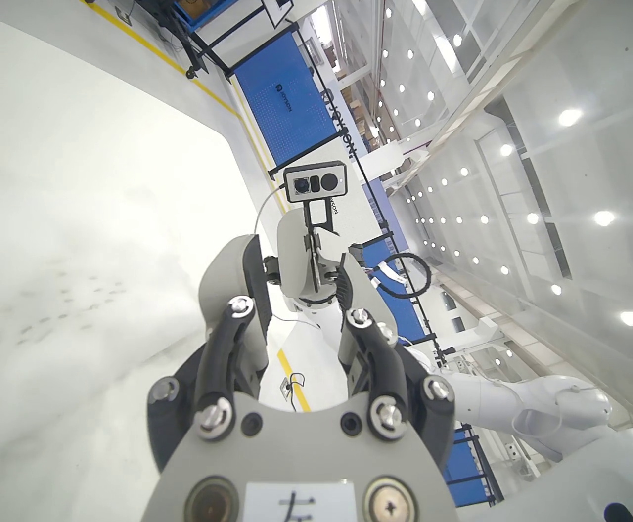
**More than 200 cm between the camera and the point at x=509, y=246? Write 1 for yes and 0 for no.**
1

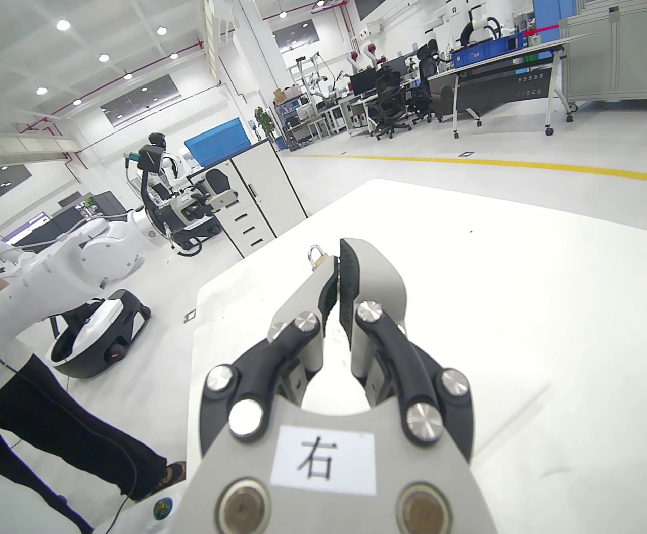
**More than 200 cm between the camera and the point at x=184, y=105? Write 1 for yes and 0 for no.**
1

